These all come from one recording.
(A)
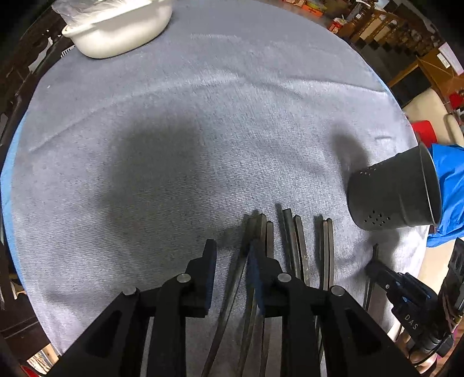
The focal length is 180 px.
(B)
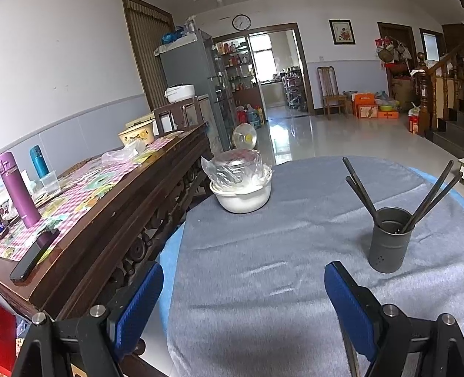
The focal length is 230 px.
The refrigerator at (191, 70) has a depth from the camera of 267.8 cm.
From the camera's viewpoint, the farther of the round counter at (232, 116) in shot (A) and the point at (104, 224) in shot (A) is the round counter at (232, 116) in shot (A).
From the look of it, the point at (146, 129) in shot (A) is 12.2 cm from the camera.
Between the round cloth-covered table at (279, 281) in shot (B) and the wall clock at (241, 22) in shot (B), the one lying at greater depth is the wall clock.
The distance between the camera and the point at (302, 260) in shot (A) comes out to 12.3 cm.
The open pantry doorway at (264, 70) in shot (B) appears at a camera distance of 444.8 cm.
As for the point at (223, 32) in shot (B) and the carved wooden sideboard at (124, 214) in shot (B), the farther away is the point at (223, 32) in shot (B).
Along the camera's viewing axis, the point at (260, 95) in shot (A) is 14.8 cm out.
